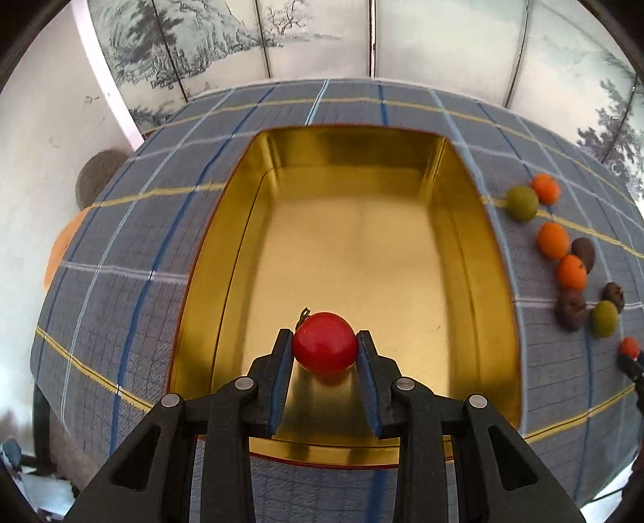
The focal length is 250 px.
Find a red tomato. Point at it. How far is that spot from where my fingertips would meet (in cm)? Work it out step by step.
Where the fingertips would meet: at (322, 336), depth ≈ 13.1 cm
Red tomato: at (325, 345), depth ≈ 10.6 cm
Forward = object depth - fingertip depth = 10.6 - 13.1 = -2.5 cm
Right of the fingertips ≈ 0.1 cm
Down from the fingertips ≈ -0.2 cm
Total distance = sqrt(forward^2 + right^2 + down^2) = sqrt((-2.5)^2 + 0.1^2 + (-0.2)^2) = 2.5 cm
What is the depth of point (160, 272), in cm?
18.6
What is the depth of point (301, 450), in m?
0.118
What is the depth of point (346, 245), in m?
0.186
